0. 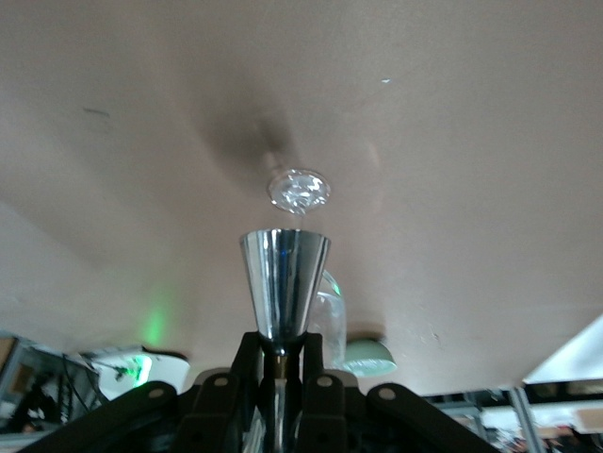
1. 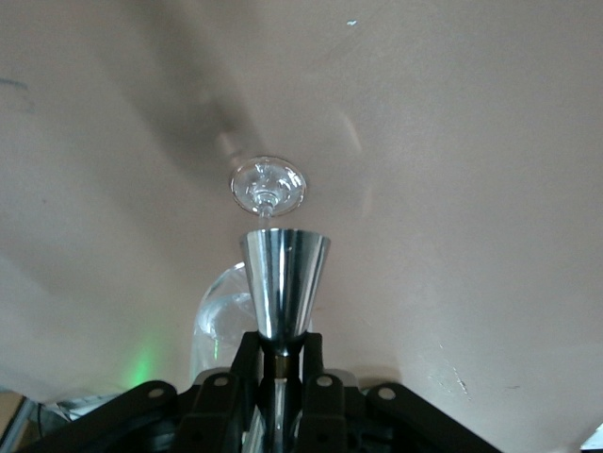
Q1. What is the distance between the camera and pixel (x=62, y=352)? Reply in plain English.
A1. Close to 584 mm.

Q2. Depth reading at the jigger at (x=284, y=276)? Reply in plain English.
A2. 148 mm or so.

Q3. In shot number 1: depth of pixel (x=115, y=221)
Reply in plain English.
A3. It's about 368 mm away.

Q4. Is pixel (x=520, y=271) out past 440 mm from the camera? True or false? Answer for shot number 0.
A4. True

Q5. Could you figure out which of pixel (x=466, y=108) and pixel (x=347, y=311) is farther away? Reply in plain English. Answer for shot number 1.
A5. Pixel (x=347, y=311), it's more distant.

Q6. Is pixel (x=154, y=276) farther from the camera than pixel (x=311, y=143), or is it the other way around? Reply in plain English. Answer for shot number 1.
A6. Pixel (x=154, y=276) lies farther out.

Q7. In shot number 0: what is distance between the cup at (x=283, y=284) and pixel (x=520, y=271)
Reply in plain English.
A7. About 570 mm, straight-line.

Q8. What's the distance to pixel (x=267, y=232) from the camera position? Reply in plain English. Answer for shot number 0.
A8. It's roughly 145 mm from the lens.

